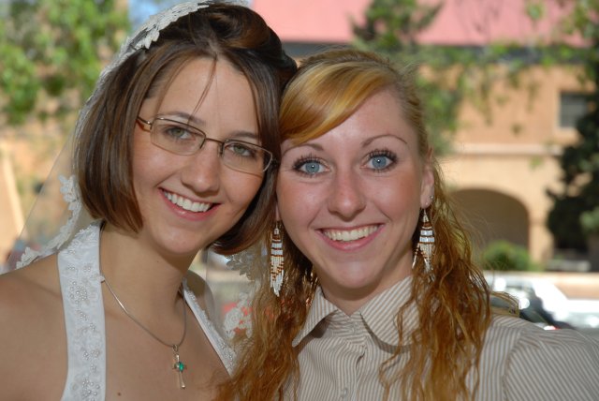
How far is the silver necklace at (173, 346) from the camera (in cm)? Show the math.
Edges: (100, 273), (185, 387)
True span ≈ 13.5 cm
Apparent span = sqrt((185 - 100)^2 + (387 - 273)^2) = 142 px
Focal length ≈ 1400 px
Depth = focal length * true span / apparent span = 1400 * 13.5 / 142 = 133.1 cm
